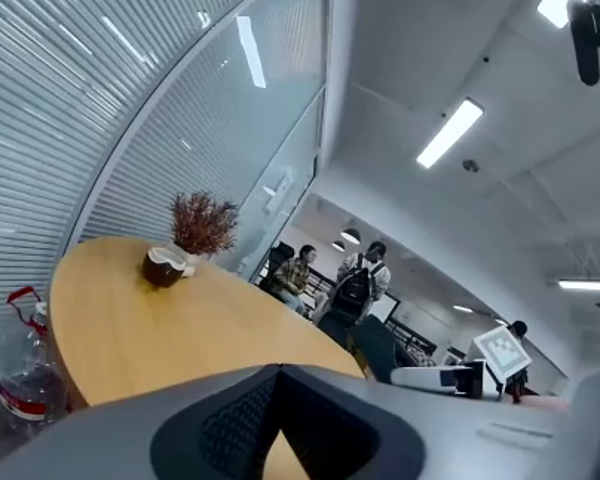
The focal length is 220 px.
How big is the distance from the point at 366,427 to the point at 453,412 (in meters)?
0.030

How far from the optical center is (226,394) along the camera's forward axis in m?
0.069

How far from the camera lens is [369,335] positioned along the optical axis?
0.955 feet

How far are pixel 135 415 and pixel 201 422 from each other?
0.86 inches

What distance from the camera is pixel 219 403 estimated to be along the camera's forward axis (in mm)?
62

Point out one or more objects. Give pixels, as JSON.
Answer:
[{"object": "far-edge plant", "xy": [199, 220]}]

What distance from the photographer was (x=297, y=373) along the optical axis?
90 mm

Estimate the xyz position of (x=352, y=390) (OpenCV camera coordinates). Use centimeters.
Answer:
(2.1, 5.7, 7.5)

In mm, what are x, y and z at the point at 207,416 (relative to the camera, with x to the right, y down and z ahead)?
(-29, 55, 54)

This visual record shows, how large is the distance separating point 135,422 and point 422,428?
0.280 ft

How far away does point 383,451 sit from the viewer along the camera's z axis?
0.042 m

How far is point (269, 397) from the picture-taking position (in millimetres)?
88

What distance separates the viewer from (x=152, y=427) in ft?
0.143

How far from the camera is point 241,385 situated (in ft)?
0.254
